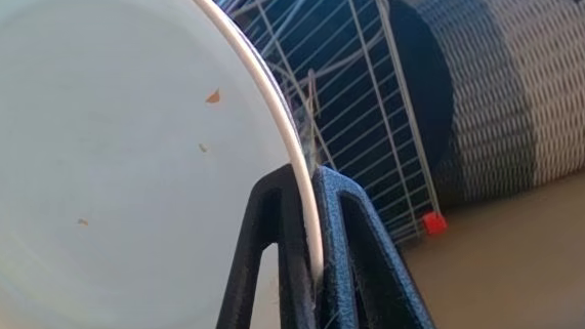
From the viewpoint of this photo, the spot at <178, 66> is 0.146 m away.
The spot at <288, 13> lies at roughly 0.956 m from the camera.
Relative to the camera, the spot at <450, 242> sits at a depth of 1.127 m.
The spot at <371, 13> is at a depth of 0.948 m.
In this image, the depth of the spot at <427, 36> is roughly 0.972 m.
